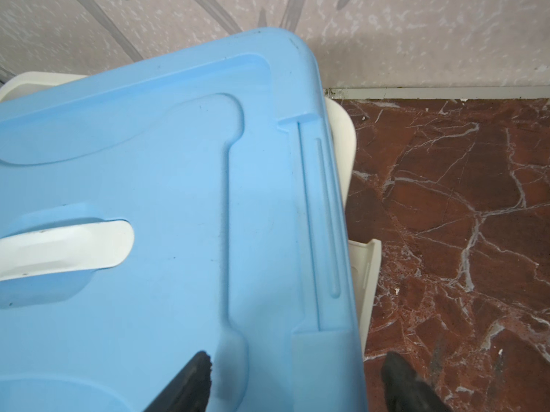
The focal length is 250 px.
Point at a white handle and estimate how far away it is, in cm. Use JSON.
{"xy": [91, 246], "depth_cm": 13.9}
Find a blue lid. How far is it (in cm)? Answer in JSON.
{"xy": [184, 144], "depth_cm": 14.5}
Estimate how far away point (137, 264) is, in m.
0.130
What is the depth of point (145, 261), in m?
0.129
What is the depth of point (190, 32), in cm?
35.4
